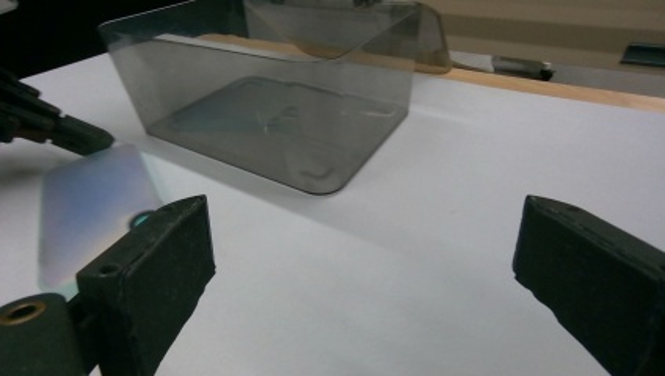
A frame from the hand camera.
Question: The phone at pixel <85, 212> further away than the spot at pixel <228, 284>?
Answer: Yep.

Question: the depth at the spot at pixel <607, 130> in centimeters?
Answer: 29.8

Question: Measure the straight-line distance from the spot at pixel <228, 284> to the spot at pixel <465, 307>. Answer in centimeters.
Answer: 12.8

